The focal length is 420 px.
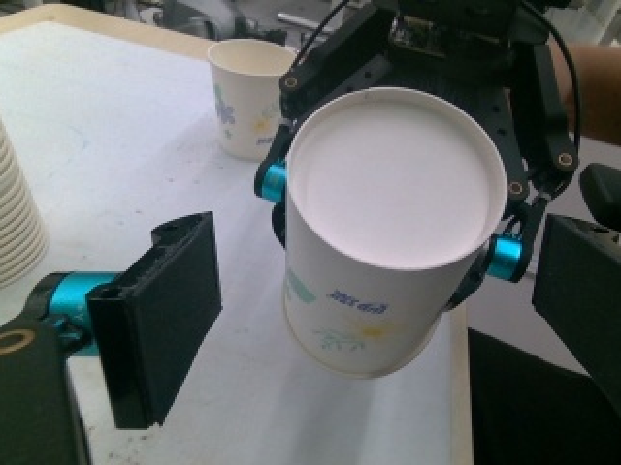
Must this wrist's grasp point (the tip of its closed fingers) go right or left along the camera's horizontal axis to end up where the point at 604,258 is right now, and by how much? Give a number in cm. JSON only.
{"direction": "right", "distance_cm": 3.9}

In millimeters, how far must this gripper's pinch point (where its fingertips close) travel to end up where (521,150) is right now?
93

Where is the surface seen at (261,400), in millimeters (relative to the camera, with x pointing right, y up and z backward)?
(-25, -85, -215)

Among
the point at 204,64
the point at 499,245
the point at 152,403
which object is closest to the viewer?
the point at 152,403

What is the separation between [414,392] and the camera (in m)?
0.229

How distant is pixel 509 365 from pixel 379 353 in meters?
0.300

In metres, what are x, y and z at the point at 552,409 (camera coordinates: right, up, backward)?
(0.207, -0.152, -0.344)

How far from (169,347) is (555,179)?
5.55 inches

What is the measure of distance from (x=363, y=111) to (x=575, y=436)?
355 mm

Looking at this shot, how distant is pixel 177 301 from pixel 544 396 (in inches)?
14.84

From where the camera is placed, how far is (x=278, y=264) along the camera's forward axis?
11.22 inches

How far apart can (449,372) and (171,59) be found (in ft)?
1.483

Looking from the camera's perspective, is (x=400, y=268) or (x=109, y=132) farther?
(x=109, y=132)

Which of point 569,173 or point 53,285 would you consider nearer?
point 53,285

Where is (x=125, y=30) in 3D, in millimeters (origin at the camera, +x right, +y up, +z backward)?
(-240, 264, -563)

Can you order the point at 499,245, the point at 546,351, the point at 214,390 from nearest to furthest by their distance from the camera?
the point at 499,245 → the point at 214,390 → the point at 546,351

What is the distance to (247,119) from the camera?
336 millimetres

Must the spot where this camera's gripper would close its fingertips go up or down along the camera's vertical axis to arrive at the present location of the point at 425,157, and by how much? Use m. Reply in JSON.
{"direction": "up", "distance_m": 0.027}

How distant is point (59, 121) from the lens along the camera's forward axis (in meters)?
0.373

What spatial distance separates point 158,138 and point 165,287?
32.5cm

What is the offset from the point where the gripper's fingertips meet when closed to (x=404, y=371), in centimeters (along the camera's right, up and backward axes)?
(3.6, -7.2, -12.5)

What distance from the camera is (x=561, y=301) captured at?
0.087 m

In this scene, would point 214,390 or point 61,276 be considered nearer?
point 61,276

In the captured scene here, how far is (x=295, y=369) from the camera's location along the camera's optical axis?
0.231 m

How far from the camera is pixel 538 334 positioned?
3.249ft

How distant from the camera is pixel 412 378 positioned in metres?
0.234

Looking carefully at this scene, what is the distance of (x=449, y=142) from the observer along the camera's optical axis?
0.368ft
